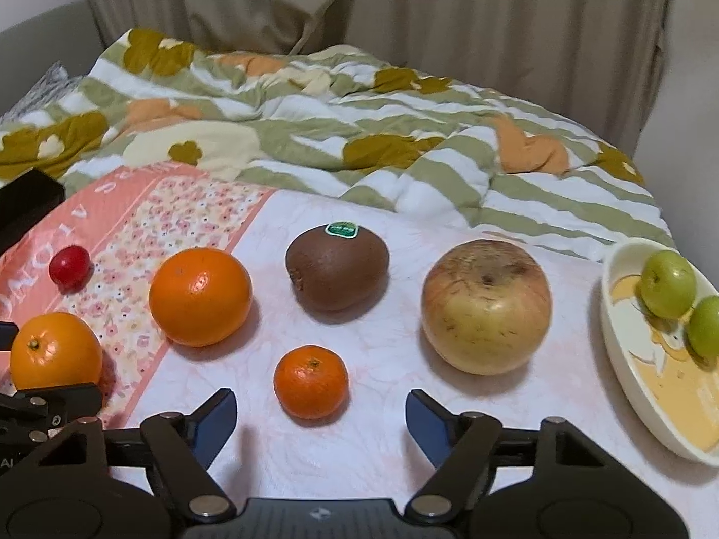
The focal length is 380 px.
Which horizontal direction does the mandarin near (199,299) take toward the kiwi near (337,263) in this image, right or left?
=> Right
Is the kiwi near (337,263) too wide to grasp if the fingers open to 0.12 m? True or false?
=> False
